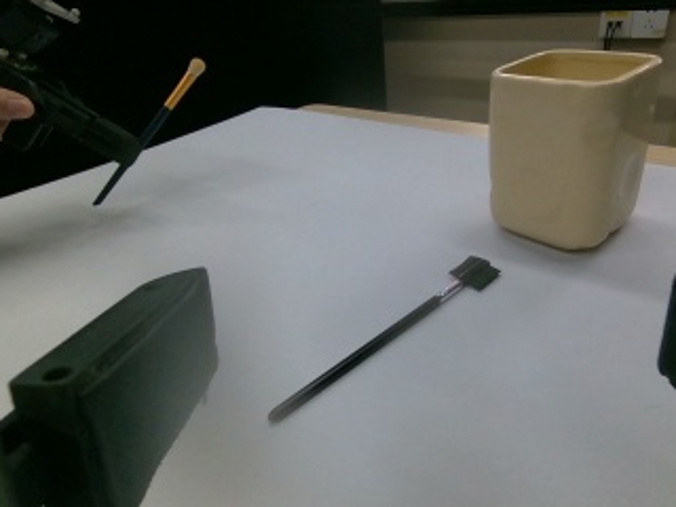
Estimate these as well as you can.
1. To pick up the cup seen at (573, 96), how wide is it across? (in mm) Reply in plain English.
I'd say 94 mm.
2. Tell me how far it is between the black brush seen at (474, 273) and the cup seen at (573, 96). (in mm) Reply in plain English.
approx 117 mm
3. Depth-wise, the black brush seen at (474, 273) or the cup seen at (573, 96): which comes first? Reply in plain English.
It looks like the cup is nearer.
